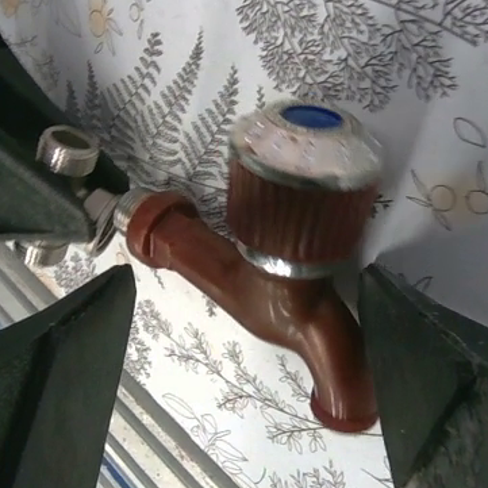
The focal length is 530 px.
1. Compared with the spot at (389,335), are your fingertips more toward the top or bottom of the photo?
top
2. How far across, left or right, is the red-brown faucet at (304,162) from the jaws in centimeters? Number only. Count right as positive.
1.3
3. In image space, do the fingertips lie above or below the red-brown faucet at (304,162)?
below
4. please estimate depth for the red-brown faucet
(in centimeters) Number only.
11.7
